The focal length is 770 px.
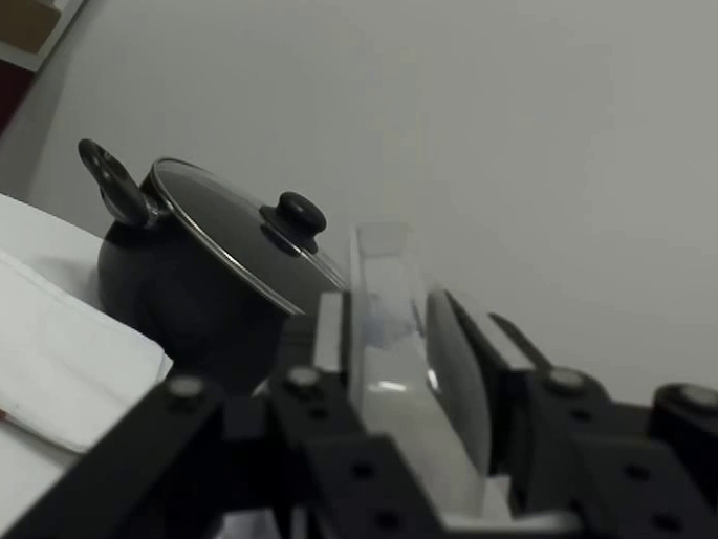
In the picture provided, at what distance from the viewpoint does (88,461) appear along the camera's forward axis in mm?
103

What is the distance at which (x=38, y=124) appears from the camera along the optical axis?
4.056 ft

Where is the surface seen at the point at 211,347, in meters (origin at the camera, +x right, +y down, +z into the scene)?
(-0.104, 0.055, 0.531)

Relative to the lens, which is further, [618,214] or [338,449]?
[618,214]

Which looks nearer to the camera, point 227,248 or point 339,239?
point 227,248

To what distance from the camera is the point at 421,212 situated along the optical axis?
0.95 meters

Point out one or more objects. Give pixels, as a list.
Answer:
- clear handle (390,299)

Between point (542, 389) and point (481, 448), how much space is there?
2.0cm

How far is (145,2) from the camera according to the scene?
45.16 inches

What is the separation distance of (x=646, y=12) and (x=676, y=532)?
862 mm

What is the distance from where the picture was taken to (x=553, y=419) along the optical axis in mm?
123

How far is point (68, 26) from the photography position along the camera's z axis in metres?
1.21

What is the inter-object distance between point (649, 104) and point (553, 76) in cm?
10.4

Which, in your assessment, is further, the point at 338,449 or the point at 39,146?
the point at 39,146

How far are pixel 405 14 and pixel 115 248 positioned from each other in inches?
21.90

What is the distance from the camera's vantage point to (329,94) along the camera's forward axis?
1011mm

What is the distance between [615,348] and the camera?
33.85 inches

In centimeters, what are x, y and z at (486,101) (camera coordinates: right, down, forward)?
(14.6, -19.7, 92.5)
